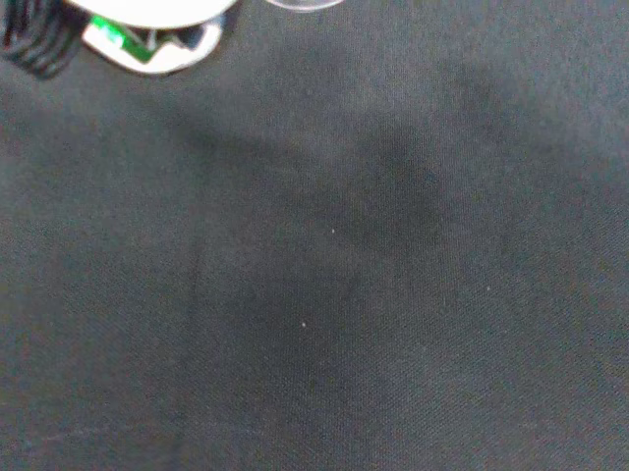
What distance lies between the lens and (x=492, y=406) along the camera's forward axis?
6.58 inches

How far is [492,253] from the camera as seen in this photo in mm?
184

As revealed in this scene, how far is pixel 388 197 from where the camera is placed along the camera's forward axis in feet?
0.61

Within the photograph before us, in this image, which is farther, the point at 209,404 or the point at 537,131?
the point at 537,131

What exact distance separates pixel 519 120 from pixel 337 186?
0.229ft

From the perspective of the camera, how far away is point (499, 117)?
0.666ft

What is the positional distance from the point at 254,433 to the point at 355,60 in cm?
12.3

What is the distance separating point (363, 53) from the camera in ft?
0.67

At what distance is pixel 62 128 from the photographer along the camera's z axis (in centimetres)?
17.5

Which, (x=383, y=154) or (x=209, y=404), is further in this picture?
(x=383, y=154)

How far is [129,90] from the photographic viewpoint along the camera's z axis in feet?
0.60

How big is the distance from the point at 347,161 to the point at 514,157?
0.186 ft

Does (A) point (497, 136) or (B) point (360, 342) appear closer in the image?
(B) point (360, 342)

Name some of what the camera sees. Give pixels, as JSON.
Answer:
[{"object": "weighing funnel", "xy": [299, 3]}]

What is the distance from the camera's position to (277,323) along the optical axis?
165 millimetres

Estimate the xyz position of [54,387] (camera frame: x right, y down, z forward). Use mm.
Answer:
(-65, 37, 150)

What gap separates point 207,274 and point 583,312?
11.3 centimetres

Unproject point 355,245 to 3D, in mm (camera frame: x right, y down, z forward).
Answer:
(11, 3, 177)
